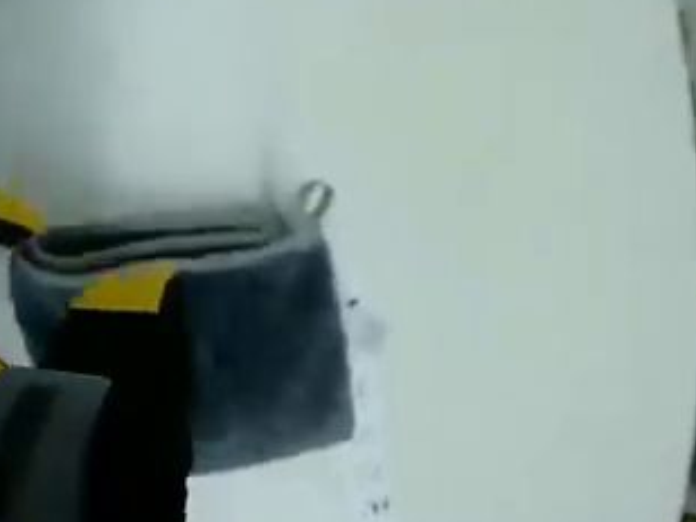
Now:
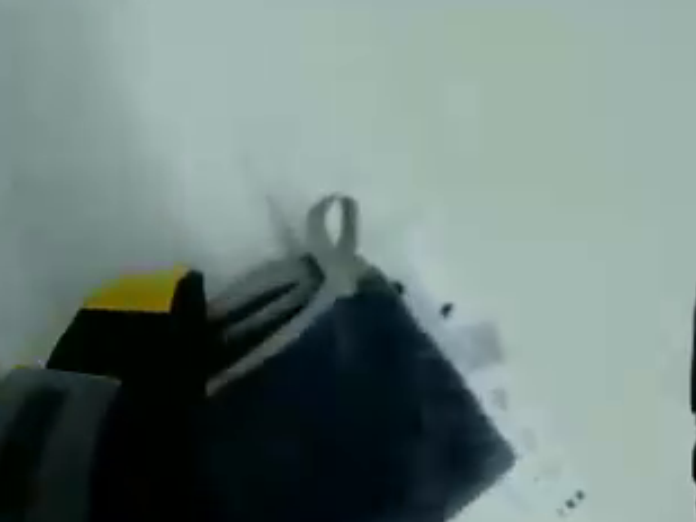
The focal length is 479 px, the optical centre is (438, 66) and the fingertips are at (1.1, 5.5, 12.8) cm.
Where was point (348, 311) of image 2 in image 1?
[299, 261]
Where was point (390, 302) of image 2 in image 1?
[326, 270]
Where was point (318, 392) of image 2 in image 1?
[251, 303]
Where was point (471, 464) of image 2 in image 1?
[325, 413]
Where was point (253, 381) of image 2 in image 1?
[201, 279]
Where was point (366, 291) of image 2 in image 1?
[316, 253]
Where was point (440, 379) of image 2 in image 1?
[333, 339]
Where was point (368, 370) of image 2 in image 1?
[287, 308]
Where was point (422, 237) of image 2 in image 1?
[355, 244]
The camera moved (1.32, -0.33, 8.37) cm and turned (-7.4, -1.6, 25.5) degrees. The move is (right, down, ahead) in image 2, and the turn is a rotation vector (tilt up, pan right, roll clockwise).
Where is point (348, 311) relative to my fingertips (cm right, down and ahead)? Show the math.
Same point in image 1: (299, 261)
Lens distortion: noticeable, but triangulation still works here
Corrected for the turn = (299, 261) rotated by (7.4, 1.6, -25.5) degrees = (398, 228)
Shift in y = 228 - 311 = -83 px
Pixels from centre = 228 - 66 = 162 px
Depth = (focal length * move down - pixels from centre * move ahead) / shift = (479 * (-0.33) - 162 * 8.37) / (-83) = (-158.07 - 1355.94) / (-83) = -1514.01 / (-83) = 18.2 cm
Right of the camera ≈ -3.9 cm
Down from the camera ≈ 10.4 cm
From the fingertips = (right, down, depth) - fingertips = (-3.9, 10.4, 18.2) - (1.1, 5.5, 12.8) = (-5.0, 4.9, 5.4) cm
Would the fingertips close on that exact spot? no
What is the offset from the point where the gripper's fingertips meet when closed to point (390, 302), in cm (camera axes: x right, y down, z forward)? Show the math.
Same point in image 1: (326, 270)
Lens distortion: noticeable, but triangulation still works here
Corrected for the turn = (326, 270) rotated by (7.4, 1.6, -25.5) degrees = (425, 225)
Shift in y = 225 - 302 = -77 px
Pixels from centre = 225 - 66 = 159 px
Depth = (focal length * move down - pixels from centre * move ahead) / shift = (479 * (-0.33) - 159 * 8.37) / (-77) = (-158.07 - 1330.83) / (-77) = -1488.9 / (-77) = 19.3 cm
Right of the camera ≈ -2.1 cm
Down from the camera ≈ 10.4 cm
From the fingertips = (right, down, depth) - fingertips = (-2.1, 10.4, 19.3) - (1.1, 5.5, 12.8) = (-3.2, 4.9, 6.5) cm
Would the fingertips close on that exact spot? no
